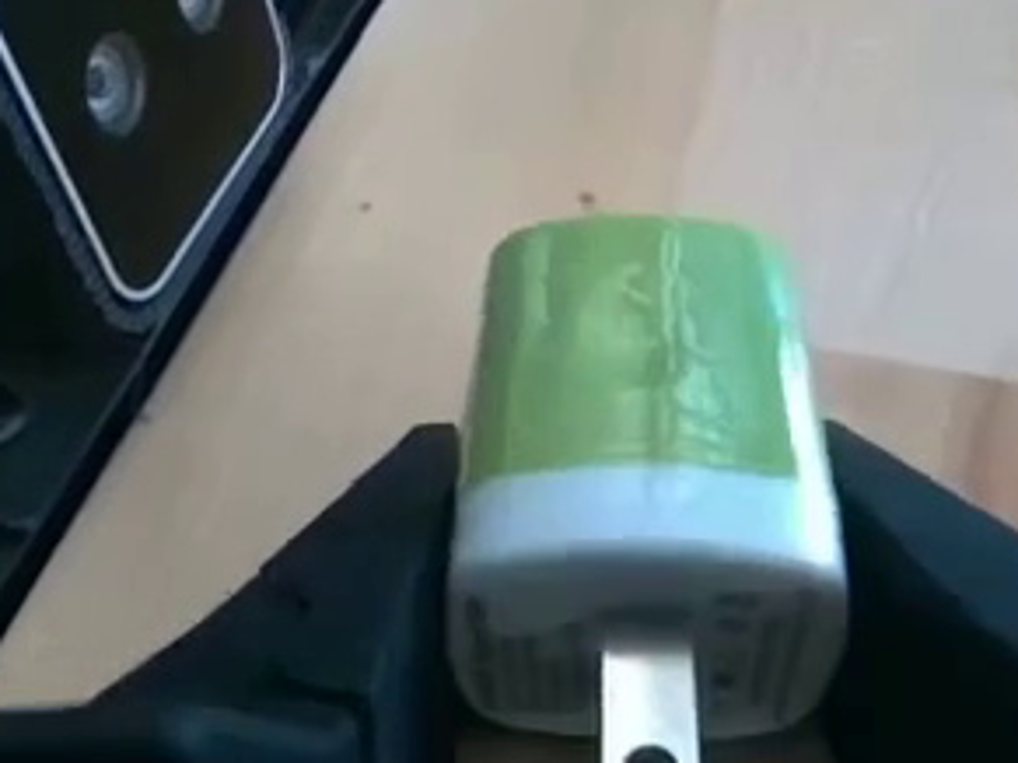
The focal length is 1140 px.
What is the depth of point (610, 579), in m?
0.079
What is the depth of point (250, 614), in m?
0.068
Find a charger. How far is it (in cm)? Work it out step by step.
Pixel: (645, 558)
Endpoints: (453, 549), (841, 549)
Apparent span = 841 - 453 = 388 px
Real span: about 2.8 cm
Depth = focal length * real span / apparent span = 1140 * 2.8 / 388 = 8.2 cm
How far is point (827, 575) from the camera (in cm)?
7.9
